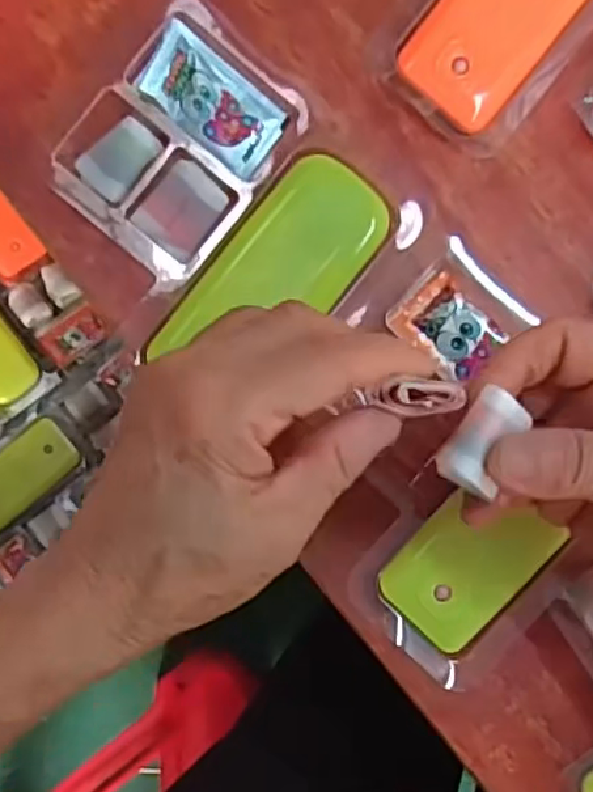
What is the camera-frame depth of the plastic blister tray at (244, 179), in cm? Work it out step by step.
Opposite edges: (101, 90), (337, 310)
Physical size parallel to the image plane ≈ 12.1 cm
Apparent size = sqrt((337 - 101)^2 + (310 - 90)^2) = 323 px
Focal length ≈ 800 px
Distance from the camera = focal length * physical size / apparent size = 800 * 12.1 / 323 = 30.0 cm
